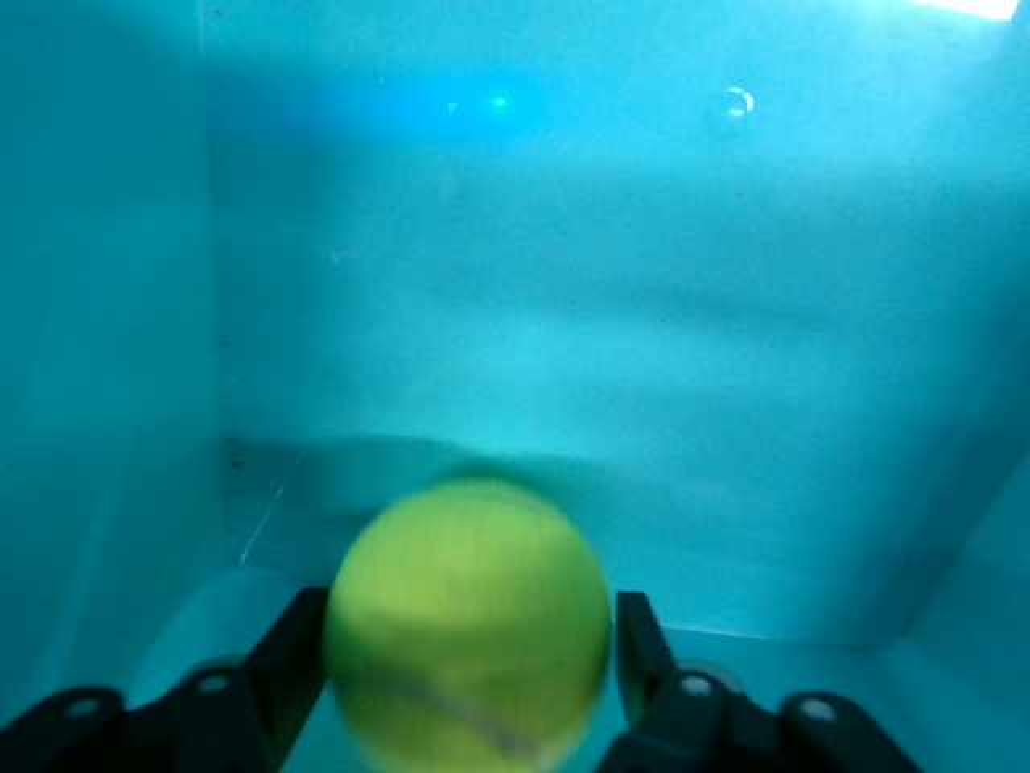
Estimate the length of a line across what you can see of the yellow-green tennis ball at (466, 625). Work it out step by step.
Actual size ≈ 6.4 cm
Edges: (325, 625), (609, 625)
Size in pixels = 609 − 325 = 284 px
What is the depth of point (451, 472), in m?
0.18
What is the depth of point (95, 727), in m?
0.10
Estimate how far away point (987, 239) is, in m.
0.15
